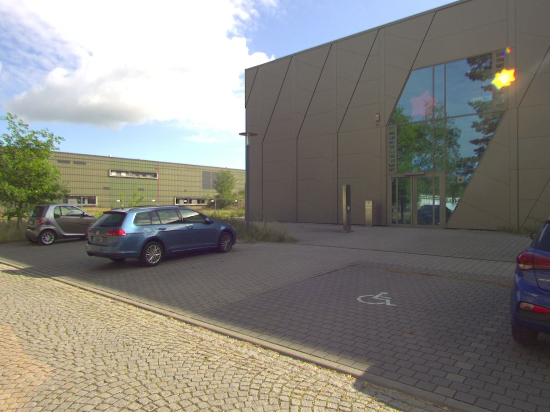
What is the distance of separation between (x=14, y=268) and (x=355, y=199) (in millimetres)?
15131

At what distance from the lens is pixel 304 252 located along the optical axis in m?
11.3

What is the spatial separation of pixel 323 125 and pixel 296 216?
531 cm

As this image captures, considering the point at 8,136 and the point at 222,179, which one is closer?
the point at 8,136

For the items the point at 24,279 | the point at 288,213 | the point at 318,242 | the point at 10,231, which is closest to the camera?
the point at 24,279

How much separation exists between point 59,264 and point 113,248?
2.53m

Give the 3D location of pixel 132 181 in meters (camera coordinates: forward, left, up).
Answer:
(76.71, 29.09, 4.87)

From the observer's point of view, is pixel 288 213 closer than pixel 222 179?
Yes

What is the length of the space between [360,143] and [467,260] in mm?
11441

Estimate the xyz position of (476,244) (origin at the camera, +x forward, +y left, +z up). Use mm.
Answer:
(12288, -6406, -1170)

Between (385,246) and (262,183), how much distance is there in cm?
1289

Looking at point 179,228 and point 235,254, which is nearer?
point 179,228

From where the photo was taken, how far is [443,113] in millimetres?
17195

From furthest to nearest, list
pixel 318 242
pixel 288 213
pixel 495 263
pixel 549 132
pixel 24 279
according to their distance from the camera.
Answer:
pixel 288 213 → pixel 549 132 → pixel 318 242 → pixel 495 263 → pixel 24 279

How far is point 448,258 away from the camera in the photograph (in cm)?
988

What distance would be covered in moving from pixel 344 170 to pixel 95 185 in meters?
62.9

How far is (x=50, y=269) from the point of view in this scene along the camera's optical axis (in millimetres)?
9350

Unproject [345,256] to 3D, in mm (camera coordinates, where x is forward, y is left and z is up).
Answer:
(10443, -1920, -1327)

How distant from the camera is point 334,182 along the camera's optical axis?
20.8 m

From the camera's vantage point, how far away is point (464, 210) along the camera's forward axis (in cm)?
1676

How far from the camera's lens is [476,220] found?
1645cm

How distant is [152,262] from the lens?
9367 mm

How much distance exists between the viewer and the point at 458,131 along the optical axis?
4144 centimetres
